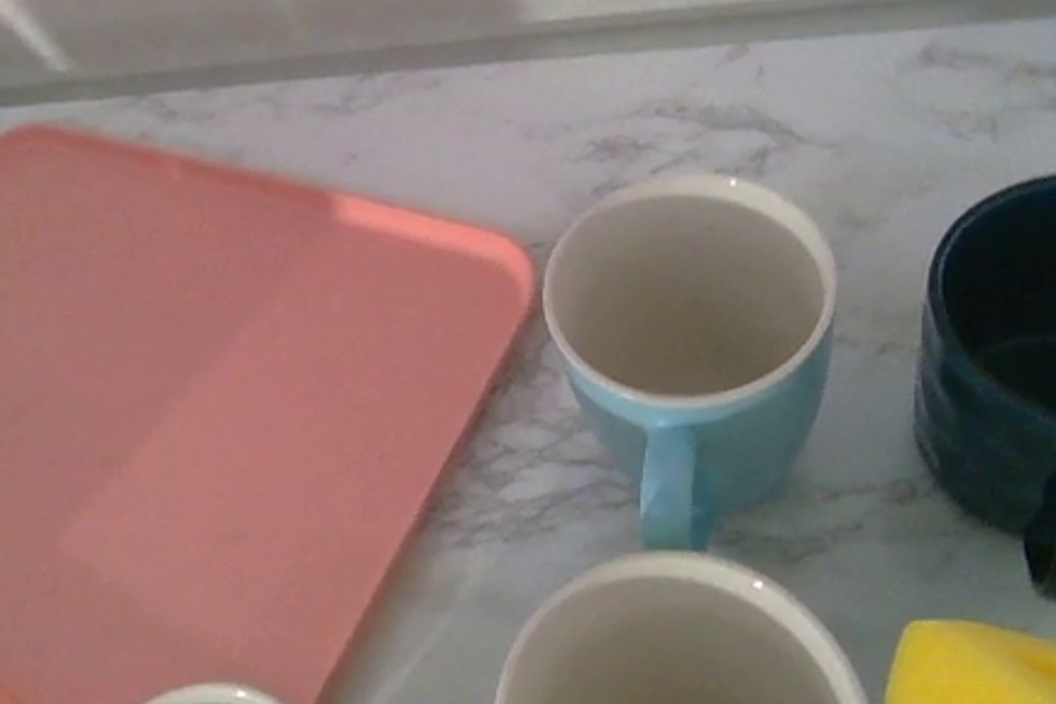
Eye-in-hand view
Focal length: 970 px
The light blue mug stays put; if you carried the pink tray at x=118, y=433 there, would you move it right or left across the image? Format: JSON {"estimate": "right"}
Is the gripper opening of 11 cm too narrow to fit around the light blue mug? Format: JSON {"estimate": false}
